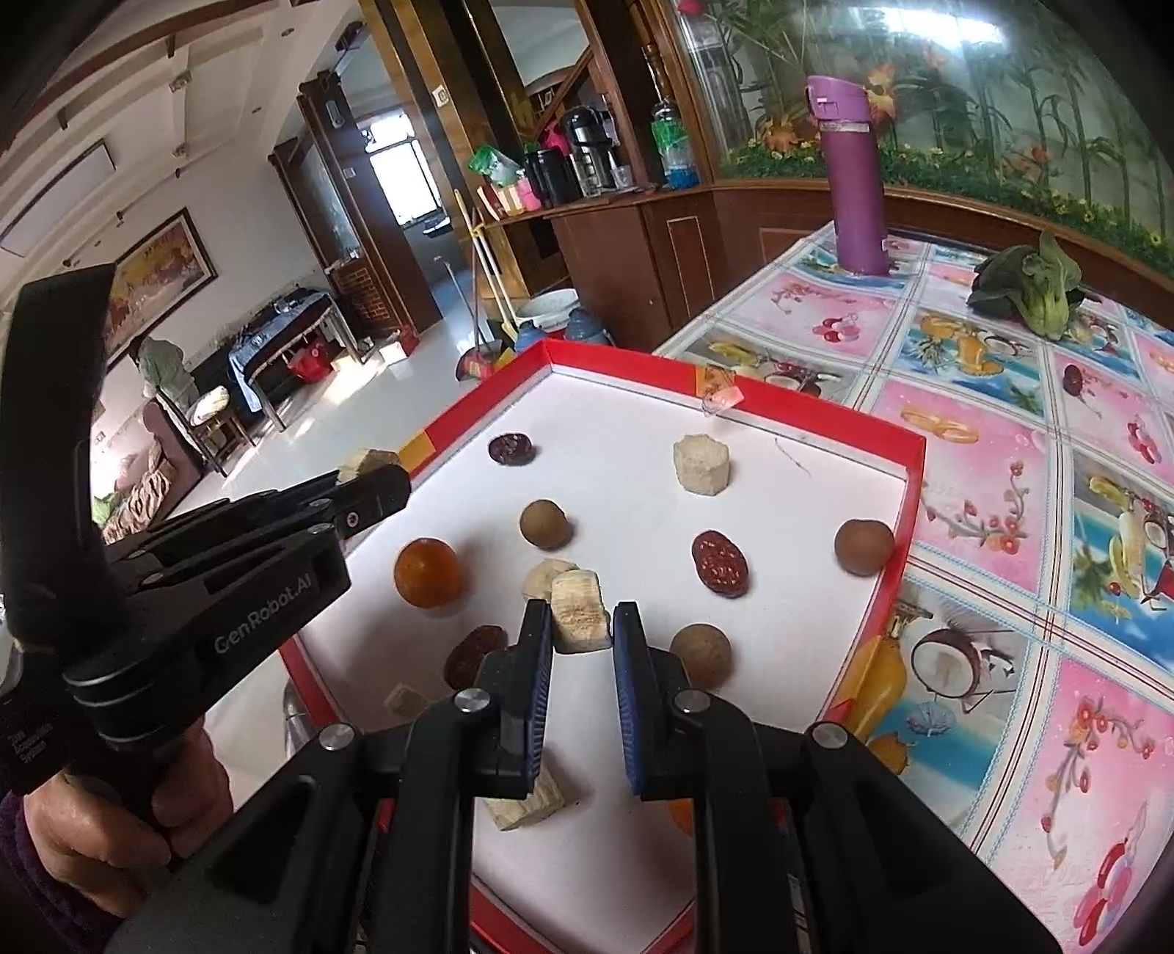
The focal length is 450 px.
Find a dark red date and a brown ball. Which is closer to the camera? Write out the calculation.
Dark red date: at (512, 448), depth ≈ 25.4 cm
Brown ball: at (545, 523), depth ≈ 20.0 cm
Comparison: 20.0 < 25.4
Answer: brown ball
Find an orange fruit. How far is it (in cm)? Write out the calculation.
Position in the image: (428, 571)
Endpoints: (408, 543), (449, 604)
Apparent size = √((449 - 408)² + (604 - 543)²) = 73 px
Actual size ≈ 3.3 cm
Depth = focal length × actual size / apparent size = 450 × 3.3 / 73 = 20.3 cm
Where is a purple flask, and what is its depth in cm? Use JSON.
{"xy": [852, 177], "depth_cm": 30.5}
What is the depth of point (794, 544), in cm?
18.2
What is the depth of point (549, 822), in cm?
12.6
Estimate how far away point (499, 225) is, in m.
1.614
